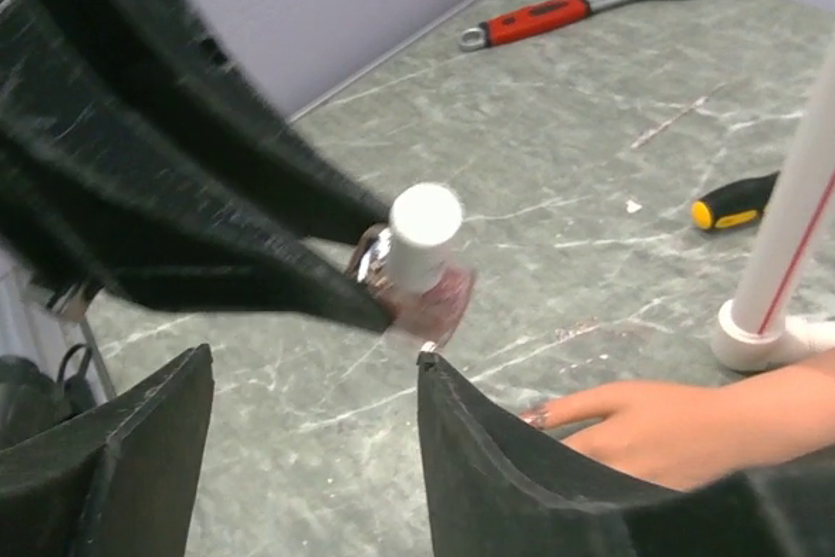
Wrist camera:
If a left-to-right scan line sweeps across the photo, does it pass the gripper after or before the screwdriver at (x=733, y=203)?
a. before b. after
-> a
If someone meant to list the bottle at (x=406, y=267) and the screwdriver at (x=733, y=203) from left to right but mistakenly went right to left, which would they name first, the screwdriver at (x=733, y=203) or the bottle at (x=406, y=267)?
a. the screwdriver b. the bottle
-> a
